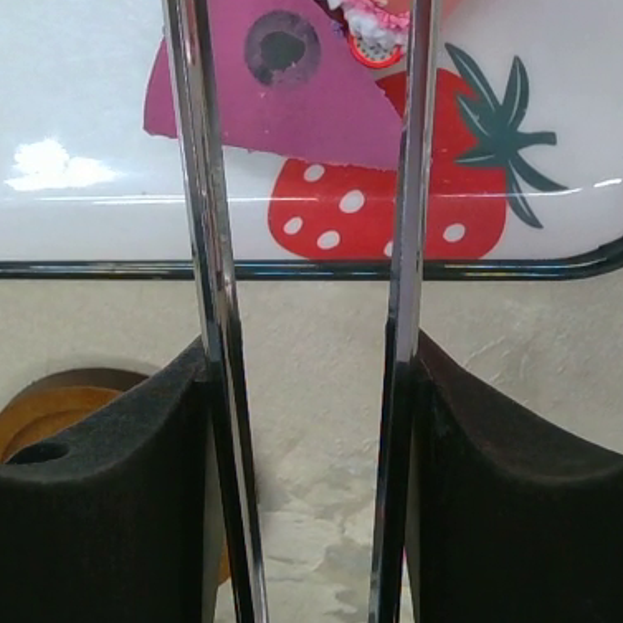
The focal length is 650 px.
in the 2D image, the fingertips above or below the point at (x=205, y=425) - above
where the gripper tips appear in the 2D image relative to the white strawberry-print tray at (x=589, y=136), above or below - below
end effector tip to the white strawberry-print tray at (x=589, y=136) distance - 100 mm
